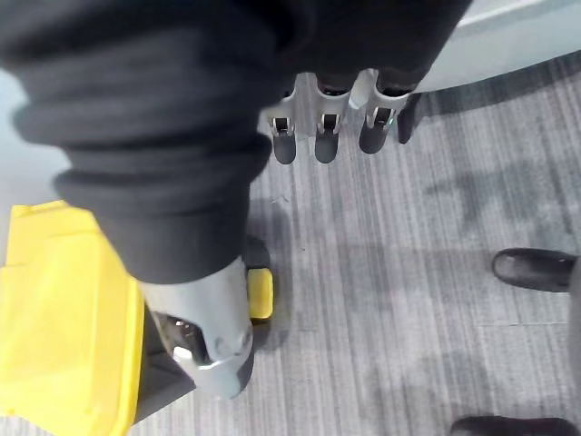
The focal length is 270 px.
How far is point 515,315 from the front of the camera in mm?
487

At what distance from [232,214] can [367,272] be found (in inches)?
23.46

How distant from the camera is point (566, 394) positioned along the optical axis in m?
0.434

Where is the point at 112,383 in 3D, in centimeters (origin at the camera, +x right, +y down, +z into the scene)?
(-19.9, 18.1, 31.5)

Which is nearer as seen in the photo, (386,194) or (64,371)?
(64,371)

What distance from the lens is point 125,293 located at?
0.346 meters

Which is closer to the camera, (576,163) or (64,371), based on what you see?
(64,371)

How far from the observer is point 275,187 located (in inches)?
30.25

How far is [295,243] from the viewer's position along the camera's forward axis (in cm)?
70.3

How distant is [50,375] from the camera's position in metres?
0.354

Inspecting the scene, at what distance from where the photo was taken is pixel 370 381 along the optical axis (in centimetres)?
56.6

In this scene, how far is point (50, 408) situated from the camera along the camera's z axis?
342mm

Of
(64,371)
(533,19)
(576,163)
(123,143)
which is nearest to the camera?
(123,143)

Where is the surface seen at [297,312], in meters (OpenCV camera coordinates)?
(0.034, 0.204, 0.664)

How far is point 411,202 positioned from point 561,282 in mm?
280

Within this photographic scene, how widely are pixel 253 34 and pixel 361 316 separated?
0.623 meters

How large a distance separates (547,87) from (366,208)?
1.370 feet

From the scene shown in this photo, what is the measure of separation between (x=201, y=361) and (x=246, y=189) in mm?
45

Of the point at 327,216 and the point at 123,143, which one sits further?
the point at 327,216

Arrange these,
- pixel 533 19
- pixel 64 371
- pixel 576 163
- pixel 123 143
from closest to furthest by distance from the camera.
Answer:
1. pixel 123 143
2. pixel 533 19
3. pixel 64 371
4. pixel 576 163

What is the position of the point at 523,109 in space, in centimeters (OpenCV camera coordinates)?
(48.1, -23.8, 54.1)

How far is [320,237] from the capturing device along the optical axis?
67.6 cm

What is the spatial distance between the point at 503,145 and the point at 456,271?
26.9cm
